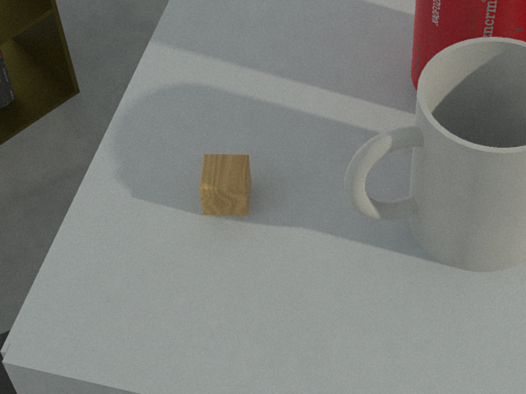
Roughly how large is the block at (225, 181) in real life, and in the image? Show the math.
Actual size ≈ 3.2 cm
Opposite edges: (225, 154), (225, 214)
Apparent size = 214 − 154 = 60 px
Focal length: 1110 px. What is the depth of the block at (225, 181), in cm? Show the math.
Depth = focal length × actual size / apparent size = 1110 × 3.2 / 60 = 59.2 cm
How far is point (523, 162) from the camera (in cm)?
49.4
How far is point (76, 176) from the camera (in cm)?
220.6
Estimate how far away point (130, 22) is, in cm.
247.4
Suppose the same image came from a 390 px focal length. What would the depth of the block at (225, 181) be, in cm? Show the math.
Depth = focal length × actual size / apparent size = 390 × 3.2 / 60 = 20.8 cm
